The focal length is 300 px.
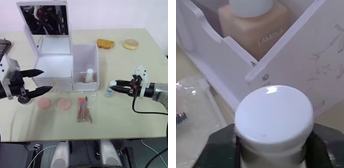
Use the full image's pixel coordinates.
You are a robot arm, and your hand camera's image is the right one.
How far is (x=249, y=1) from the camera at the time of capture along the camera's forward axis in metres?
0.157

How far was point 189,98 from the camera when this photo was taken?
23.1cm

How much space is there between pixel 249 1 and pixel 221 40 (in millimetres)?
31

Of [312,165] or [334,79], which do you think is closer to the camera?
[312,165]

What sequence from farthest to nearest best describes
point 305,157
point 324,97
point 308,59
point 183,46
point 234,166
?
1. point 183,46
2. point 324,97
3. point 308,59
4. point 305,157
5. point 234,166

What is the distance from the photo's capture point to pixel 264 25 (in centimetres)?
16.5

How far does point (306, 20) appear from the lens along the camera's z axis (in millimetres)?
144

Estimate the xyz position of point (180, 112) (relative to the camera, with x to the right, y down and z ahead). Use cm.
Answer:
(-5.9, 2.1, 22.1)

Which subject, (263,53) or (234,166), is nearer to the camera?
(234,166)

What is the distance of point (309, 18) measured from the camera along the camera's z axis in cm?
14.3

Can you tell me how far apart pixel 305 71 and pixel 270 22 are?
0.108 feet

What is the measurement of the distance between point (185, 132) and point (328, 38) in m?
0.117

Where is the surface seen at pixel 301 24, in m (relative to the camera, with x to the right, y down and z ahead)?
(0.020, -0.028, 0.144)

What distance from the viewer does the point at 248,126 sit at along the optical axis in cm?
8.2

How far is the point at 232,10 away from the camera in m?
0.169

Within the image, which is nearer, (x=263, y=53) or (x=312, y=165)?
(x=312, y=165)

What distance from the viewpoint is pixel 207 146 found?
81 millimetres

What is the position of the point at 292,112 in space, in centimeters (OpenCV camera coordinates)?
(0.9, 0.8, 8.3)

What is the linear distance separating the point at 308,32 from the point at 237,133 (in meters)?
0.081

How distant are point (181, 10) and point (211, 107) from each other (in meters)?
0.075

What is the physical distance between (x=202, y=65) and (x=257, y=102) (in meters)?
0.160

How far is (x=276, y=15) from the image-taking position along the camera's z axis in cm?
16.7

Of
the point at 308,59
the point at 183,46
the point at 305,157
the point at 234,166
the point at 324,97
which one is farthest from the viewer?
the point at 183,46
